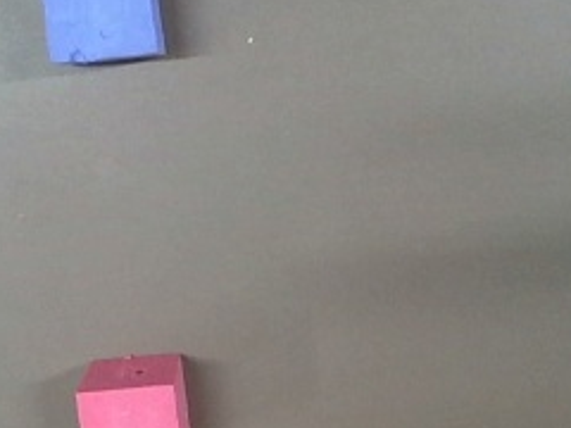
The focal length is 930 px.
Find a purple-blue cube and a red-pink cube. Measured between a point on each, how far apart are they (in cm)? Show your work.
Purple-blue cube: pixel (103, 5), depth ≈ 51.3 cm
Red-pink cube: pixel (134, 419), depth ≈ 55.4 cm
Gap in the image plane ≈ 23.9 cm
Depth gap = 55.4 − 51.3 = 4.1 cm
Distance = √(gap in the image plane² + depth gap²) = √(23.9² + 4.1²) = 24.2 cm
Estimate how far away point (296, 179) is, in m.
0.585
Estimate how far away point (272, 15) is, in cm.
56.9
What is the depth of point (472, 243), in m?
0.591
